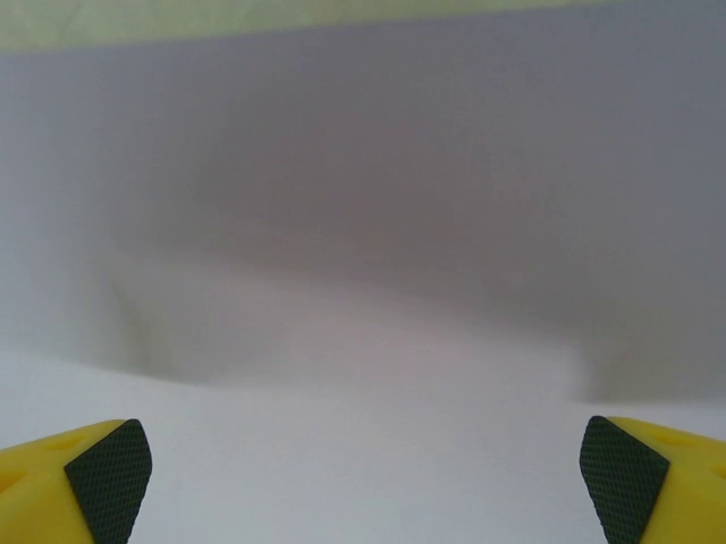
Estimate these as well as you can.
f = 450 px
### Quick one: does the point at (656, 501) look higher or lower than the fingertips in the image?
Lower.

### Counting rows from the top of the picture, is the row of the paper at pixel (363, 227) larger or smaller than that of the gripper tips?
Smaller.

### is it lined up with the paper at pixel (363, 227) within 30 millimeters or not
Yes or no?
No.

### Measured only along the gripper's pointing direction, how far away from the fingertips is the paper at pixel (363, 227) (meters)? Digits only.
0.016

